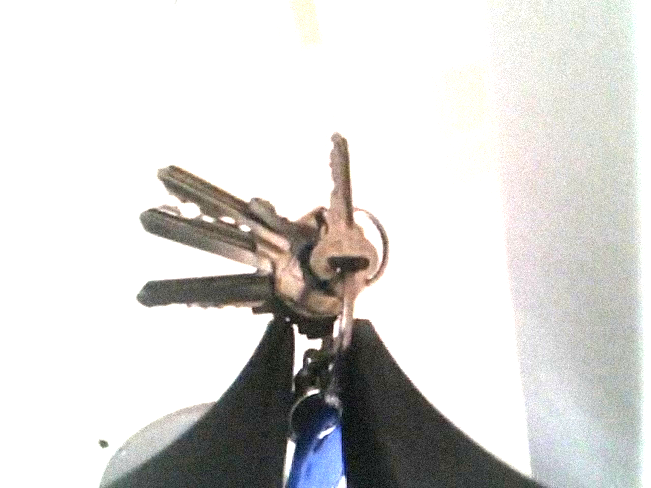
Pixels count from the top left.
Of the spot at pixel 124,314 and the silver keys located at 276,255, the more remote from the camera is the spot at pixel 124,314.
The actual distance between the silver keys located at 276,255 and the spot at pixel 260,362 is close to 27 mm.
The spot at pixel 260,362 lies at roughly 94 mm from the camera.
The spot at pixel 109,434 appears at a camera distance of 259 mm.
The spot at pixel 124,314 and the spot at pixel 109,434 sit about 64 mm from each other.
